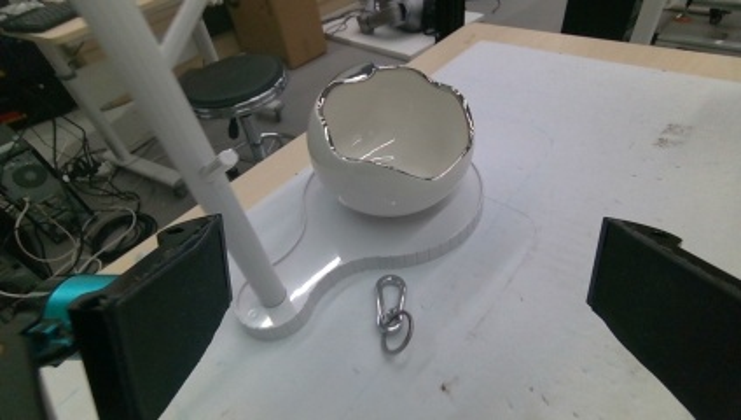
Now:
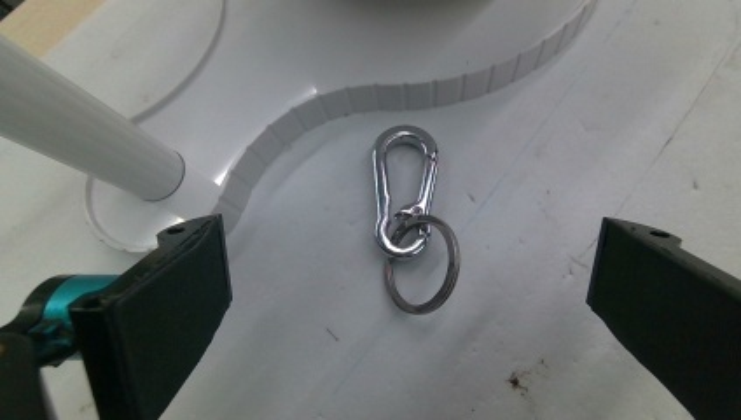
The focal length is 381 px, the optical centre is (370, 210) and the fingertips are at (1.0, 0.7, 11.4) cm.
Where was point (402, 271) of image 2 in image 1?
[389, 339]
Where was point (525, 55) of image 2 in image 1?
[443, 244]
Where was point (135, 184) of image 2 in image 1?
[262, 295]
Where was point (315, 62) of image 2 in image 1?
[348, 245]
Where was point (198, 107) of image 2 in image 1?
[292, 266]
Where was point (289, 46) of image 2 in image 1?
[336, 239]
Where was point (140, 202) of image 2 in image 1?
[263, 307]
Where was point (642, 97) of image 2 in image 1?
[498, 262]
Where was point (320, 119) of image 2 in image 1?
[350, 272]
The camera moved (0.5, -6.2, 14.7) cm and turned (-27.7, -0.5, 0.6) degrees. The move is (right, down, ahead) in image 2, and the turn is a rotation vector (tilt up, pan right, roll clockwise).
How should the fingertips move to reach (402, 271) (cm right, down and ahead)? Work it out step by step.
In image 1: (389, 339)
Lens distortion: small
With the camera's turn undone = (389, 339) rotated by (27.7, 0.5, -0.6) degrees = (392, 149)
Shift in y = 149 − 271 = -122 px
Pixels from centre = 149 − 210 = -61 px
Depth = (focal length × move down − pixels from centre × move ahead) / shift = (381 × (-6.2) − (-61) × 14.7) / (-122) = (-2362.2 − (-896.7)) / (-122) = -1465.5 / (-122) = 12.0 cm
Right of the camera = (x − centre x) × depth / focal length = (402 − 370) × 12.0 / 381 = 1.0 cm
Down from the camera = (y − centre y) × depth / focal length = (271 − 210) × 12.0 / 381 = 1.9 cm
From the fingertips = (right, down, depth) − fingertips = (1.0, 1.9, 12.0) − (1.0, 0.7, 11.4) = (0.0, 1.2, 0.6) cm
Between the fingers? maybe
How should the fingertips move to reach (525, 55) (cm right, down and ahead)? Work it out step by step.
In image 1: (443, 244)
Lens distortion: small
With the camera's turn undone = (443, 244) rotated by (27.7, 0.5, -0.6) degrees = (452, 50)
Shift in x = 452 − 525 = -73 px
Pixels from centre = 452 − 370 = 82 px
Depth = (focal length × move right − pixels from centre × move ahead) / shift = (381 × 0.5 − 82 × 14.7) / (-73) = (190.5 − 1205.4) / (-73) = -1014.9 / (-73) = 13.9 cm
Right of the camera = (x − centre x) × depth / focal length = (525 − 370) × 13.9 / 381 = 5.7 cm
Down from the camera = (y − centre y) × depth / focal length = (55 − 210) × 13.9 / 381 = -5.7 cm
From the fingertips = (right, down, depth) − fingertips = (5.7, -5.7, 13.9) − (1.0, 0.7, 11.4) = (4.7, -6.4, 2.5) cm
Between the fingers? no
